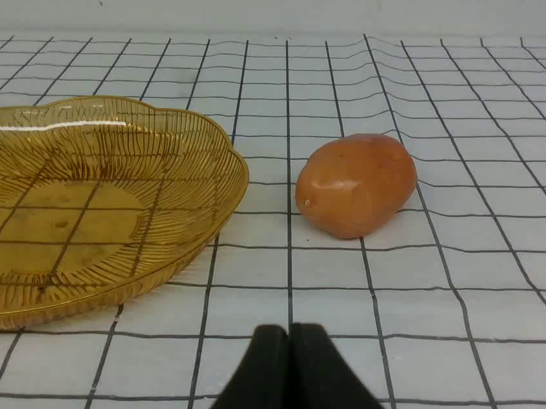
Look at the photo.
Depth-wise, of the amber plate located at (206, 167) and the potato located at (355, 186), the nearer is the potato.
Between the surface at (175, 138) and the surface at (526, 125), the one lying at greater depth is the surface at (526, 125).
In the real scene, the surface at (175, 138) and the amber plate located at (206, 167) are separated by 1.9 inches, point to point.
